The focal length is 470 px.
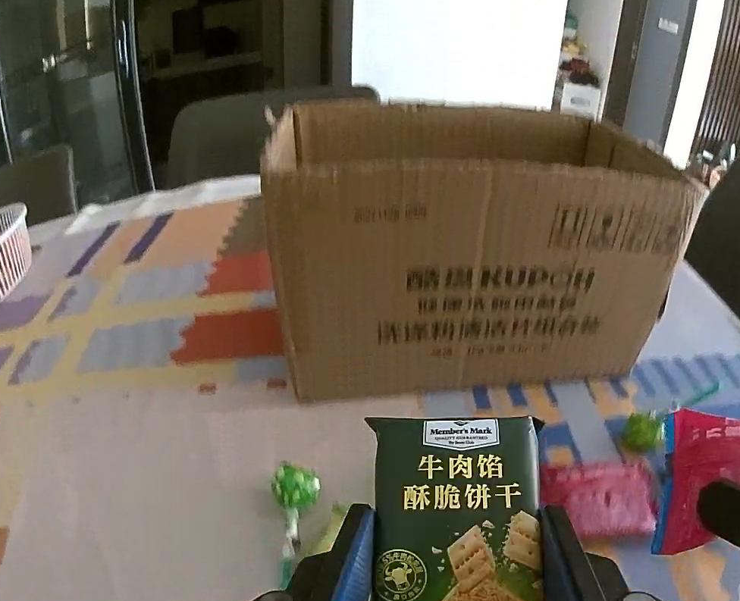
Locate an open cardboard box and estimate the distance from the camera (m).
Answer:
(468, 271), 0.229 m

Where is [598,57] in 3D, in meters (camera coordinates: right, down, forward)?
(1.597, -1.980, 2.942)

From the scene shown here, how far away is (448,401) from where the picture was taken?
27.8 cm

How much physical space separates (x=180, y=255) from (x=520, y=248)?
371mm

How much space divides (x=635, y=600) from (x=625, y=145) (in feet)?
1.008

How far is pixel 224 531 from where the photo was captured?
211 millimetres

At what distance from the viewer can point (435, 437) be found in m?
0.119

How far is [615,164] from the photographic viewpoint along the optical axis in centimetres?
29.6

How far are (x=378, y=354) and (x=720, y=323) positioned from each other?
32.4 cm

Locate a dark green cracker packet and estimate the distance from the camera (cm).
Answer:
(459, 566), 9.6 cm

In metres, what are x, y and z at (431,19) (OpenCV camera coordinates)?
(0.129, -0.809, 1.146)

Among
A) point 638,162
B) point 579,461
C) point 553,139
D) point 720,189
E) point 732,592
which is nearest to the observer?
point 732,592

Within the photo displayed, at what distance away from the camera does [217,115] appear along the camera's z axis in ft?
2.393

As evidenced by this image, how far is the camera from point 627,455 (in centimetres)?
23.3

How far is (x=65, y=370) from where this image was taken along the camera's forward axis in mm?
330

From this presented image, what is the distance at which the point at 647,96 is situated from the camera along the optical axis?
2751 mm

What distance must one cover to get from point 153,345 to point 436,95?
118.3 centimetres

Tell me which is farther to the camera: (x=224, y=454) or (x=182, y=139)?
(x=182, y=139)

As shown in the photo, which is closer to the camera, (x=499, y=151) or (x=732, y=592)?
(x=732, y=592)
